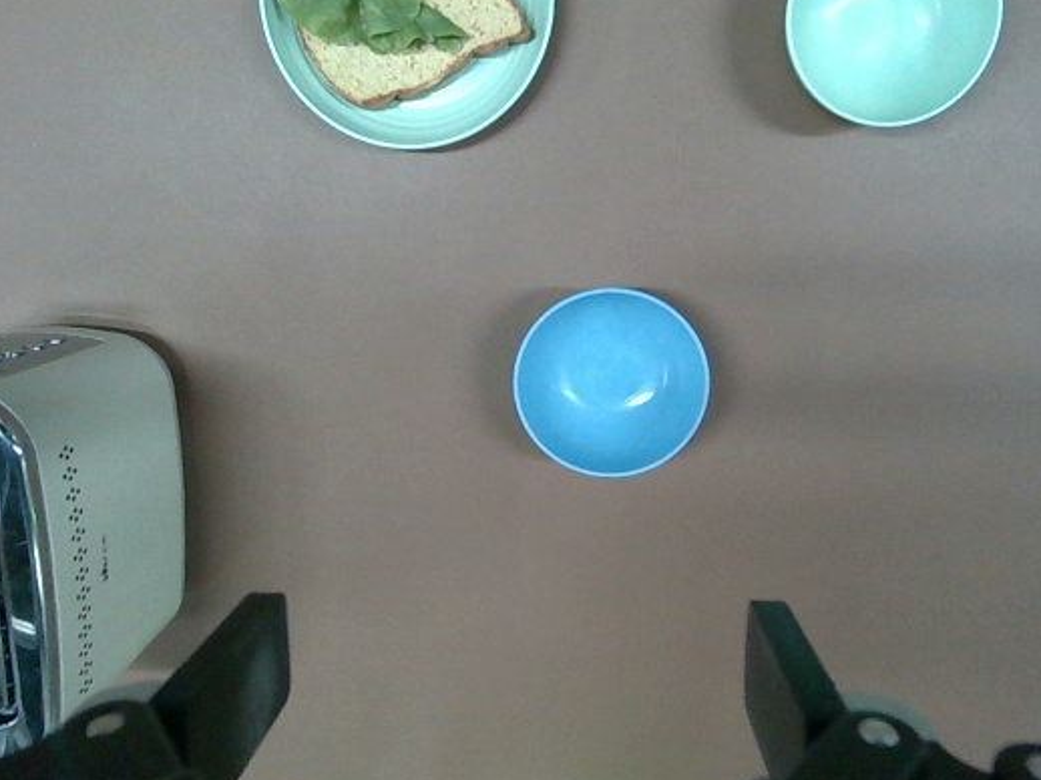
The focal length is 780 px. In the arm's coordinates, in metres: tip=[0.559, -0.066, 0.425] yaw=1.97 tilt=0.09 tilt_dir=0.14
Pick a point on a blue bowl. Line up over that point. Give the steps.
Blue bowl: at (611, 364)
Where the gripper would land: (565, 339)
Error right in the image ≈ 0.033 m
Error up in the image ≈ -0.020 m
Image right, in the arm's axes = (cos(yaw), sin(yaw)) = (cos(1.97), sin(1.97)) = (-0.389, 0.921)
Image up, in the arm's axes = (-sin(yaw), cos(yaw)) = (-0.921, -0.389)
Move = error right × image right + error up × image up = 0.033 × (-0.389, 0.921) + (-0.020) × (-0.921, -0.389) = (0.006, 0.038) m
New position = tip + move = (0.559, -0.066) + (0.006, 0.038) = (0.565, -0.028) m
Distance to move = √(0.006² + 0.038²) = 0.038 m
Lined up before moving (within 0.02 m)? 0.038 ≥ 0.02, so no
